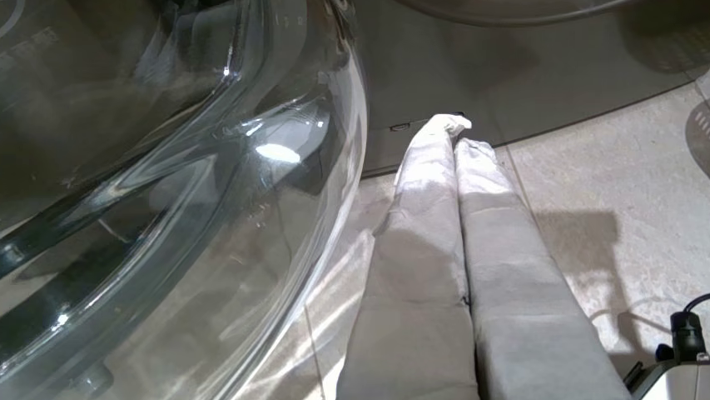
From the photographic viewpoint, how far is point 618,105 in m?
0.771

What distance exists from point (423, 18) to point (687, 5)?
0.332 m

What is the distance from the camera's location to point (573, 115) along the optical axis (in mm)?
750

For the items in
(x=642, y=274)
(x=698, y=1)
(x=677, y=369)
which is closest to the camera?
(x=677, y=369)

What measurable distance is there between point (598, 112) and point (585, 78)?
5.20 inches

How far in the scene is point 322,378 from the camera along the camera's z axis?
69.0 centimetres

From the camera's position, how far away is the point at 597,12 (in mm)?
535

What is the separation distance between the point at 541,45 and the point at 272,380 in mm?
513

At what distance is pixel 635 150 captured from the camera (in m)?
0.772

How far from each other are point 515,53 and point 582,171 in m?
0.279

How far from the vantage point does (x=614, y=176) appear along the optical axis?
0.759m

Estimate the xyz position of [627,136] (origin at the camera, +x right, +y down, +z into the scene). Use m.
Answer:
(0.412, -0.096, 0.781)

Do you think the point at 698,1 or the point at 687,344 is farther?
the point at 698,1

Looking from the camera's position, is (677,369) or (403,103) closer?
(677,369)

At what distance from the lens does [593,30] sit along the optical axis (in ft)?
1.865

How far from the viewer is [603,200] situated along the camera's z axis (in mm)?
747

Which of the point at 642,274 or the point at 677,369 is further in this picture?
the point at 642,274

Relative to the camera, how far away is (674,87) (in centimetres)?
80.2

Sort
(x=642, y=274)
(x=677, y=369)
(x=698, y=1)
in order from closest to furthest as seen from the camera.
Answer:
(x=677, y=369)
(x=698, y=1)
(x=642, y=274)

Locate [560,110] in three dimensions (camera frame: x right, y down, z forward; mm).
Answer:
(286, -124, 726)

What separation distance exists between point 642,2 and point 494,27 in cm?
17.8

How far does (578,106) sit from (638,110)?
0.145 metres

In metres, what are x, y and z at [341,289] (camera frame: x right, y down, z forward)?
(-0.017, 0.119, 0.729)
